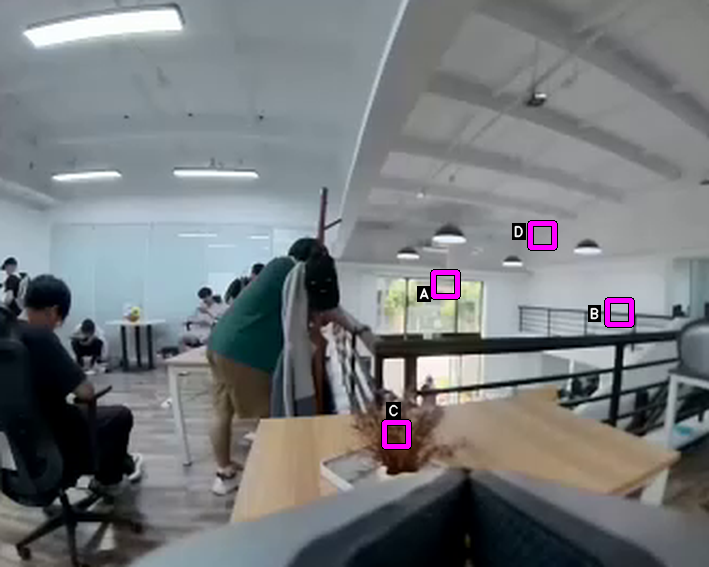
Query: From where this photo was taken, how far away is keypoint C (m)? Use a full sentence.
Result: The distance between the camera and keypoint C comes out to 0.6 m.
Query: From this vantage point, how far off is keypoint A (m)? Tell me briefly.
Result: From the lens, keypoint A is about 7.3 m away.
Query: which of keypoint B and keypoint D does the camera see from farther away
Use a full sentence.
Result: Of keypoint B and keypoint D, the one sitting further away is keypoint D.
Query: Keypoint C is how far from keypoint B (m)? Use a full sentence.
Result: In the real scene, keypoint B and keypoint C are separated by 7.2 m, point to point.
